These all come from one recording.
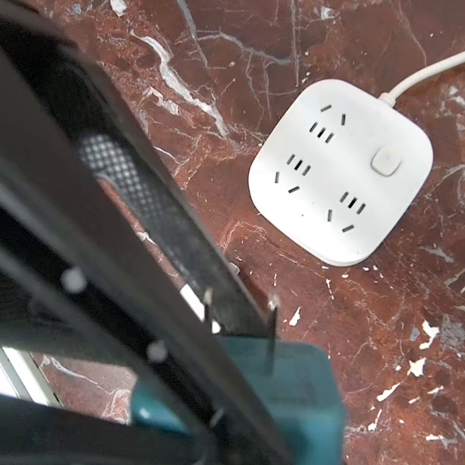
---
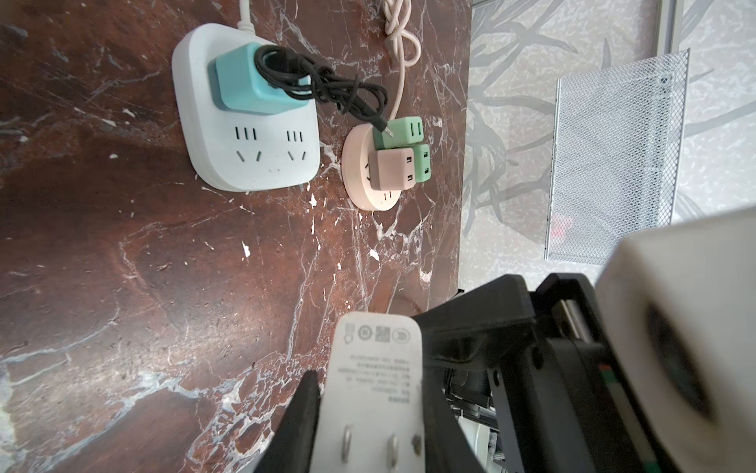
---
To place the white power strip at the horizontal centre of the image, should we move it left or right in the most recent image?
Right
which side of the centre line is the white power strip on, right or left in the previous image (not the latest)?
Right
